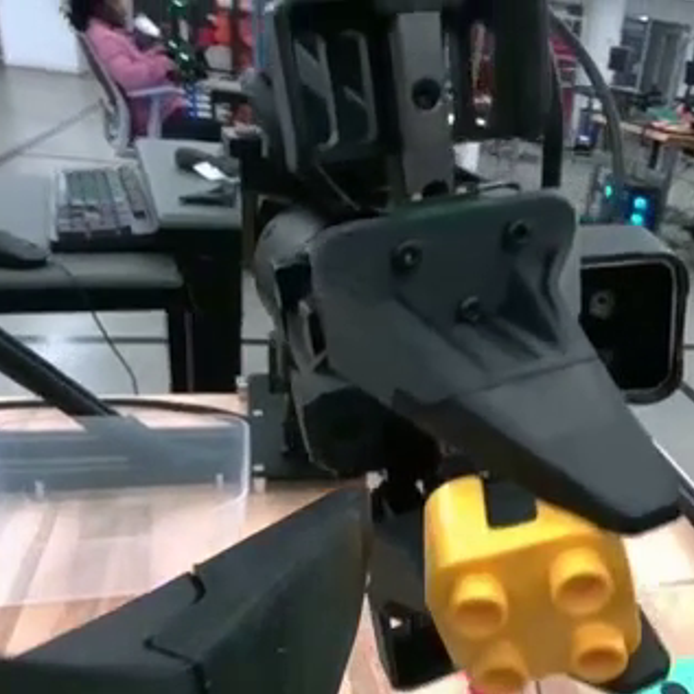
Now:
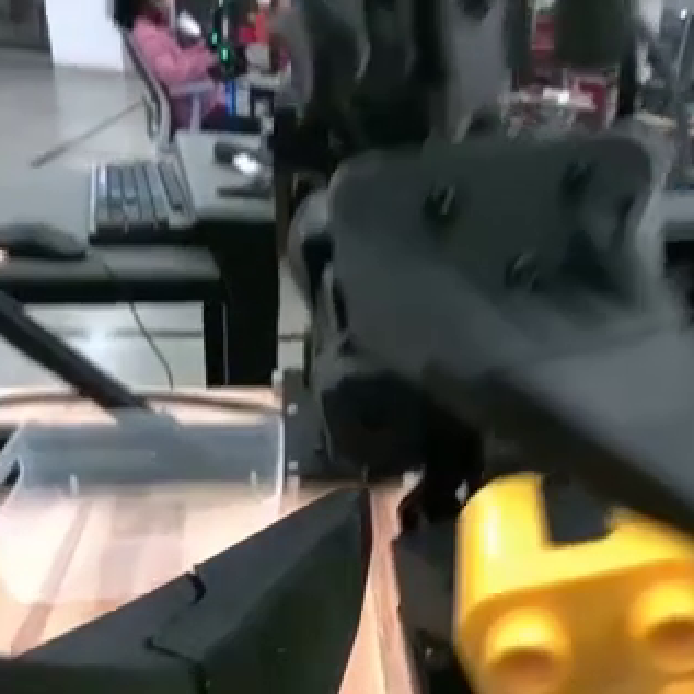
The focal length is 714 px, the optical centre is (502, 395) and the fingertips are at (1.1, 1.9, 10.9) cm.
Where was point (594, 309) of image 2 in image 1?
[526, 343]
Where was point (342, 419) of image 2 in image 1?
[317, 429]
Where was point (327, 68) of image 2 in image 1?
[303, 135]
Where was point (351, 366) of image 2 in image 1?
[326, 385]
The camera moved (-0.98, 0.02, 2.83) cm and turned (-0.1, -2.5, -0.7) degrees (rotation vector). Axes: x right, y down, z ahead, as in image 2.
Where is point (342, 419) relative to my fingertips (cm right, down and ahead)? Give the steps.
In image 1: (317, 429)
Lens distortion: small
Without the rotation = (317, 429) rotated by (0.1, 2.5, 0.7) degrees = (350, 425)
Disparity in x = 350 - 342 = 8 px, too small to triangulate
Estimated depth: about 15.2 cm
Right of the camera = (x - centre x) * depth / focal length = (342 - 502) * 15.2 / 714 = -3.4 cm
Down from the camera = (y - centre y) * depth / focal length = (419 - 395) * 15.2 / 714 = 0.5 cm
From the fingertips = (right, down, depth) - fingertips = (-3.4, 0.5, 15.2) - (1.1, 1.9, 10.9) = (-4.5, -1.4, 4.3) cm
Between the fingers? no
